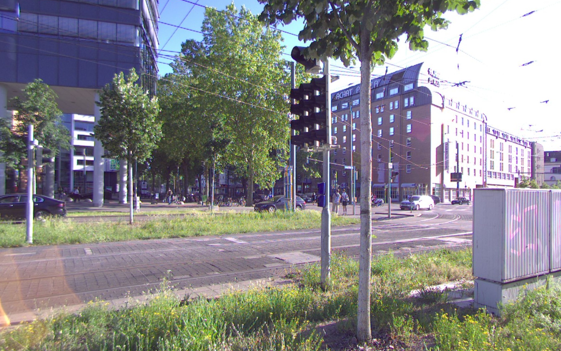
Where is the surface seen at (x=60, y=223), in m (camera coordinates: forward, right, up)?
(12.49, -8.07, -1.71)

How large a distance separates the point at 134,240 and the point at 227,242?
9.70ft

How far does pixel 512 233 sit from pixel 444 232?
10.6 meters

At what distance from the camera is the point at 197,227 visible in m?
14.1

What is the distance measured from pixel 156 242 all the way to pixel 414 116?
232 feet

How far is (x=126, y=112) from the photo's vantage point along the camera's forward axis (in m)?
14.1

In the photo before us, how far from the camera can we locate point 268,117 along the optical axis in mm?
32235

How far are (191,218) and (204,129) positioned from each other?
16918mm

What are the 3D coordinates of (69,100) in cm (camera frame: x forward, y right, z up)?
(3468, -2129, 722)

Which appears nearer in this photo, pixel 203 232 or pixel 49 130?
pixel 203 232

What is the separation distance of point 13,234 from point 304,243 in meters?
8.96

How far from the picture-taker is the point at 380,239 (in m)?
11.6

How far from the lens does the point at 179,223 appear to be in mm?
14456

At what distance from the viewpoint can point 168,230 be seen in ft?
41.3

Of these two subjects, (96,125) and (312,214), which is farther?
(312,214)

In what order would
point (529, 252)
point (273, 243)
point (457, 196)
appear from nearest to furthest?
point (529, 252)
point (273, 243)
point (457, 196)

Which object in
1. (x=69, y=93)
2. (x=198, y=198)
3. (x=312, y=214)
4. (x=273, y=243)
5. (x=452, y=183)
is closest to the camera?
(x=273, y=243)

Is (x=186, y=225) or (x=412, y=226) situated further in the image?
(x=412, y=226)

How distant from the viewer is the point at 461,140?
7933 centimetres

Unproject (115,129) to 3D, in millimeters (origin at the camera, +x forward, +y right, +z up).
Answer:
(14150, -6801, 1824)

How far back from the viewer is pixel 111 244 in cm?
976

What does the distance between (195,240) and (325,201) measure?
20.0 ft

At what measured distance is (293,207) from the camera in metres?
21.9
